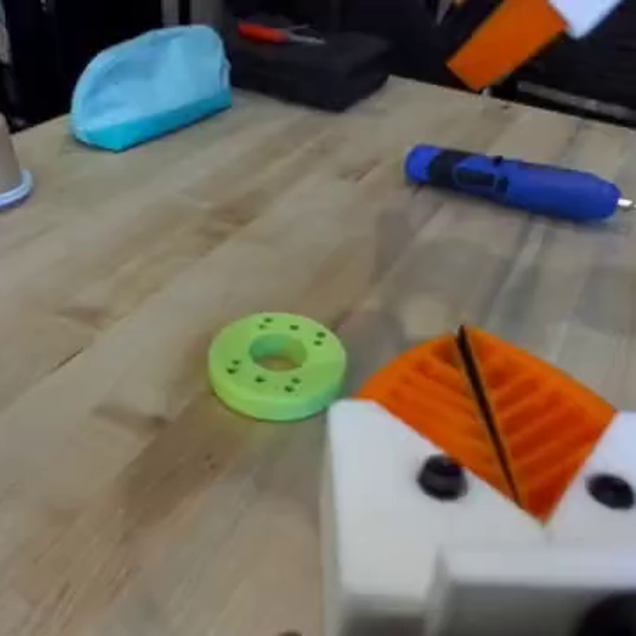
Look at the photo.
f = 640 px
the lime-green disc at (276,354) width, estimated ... 9 cm.
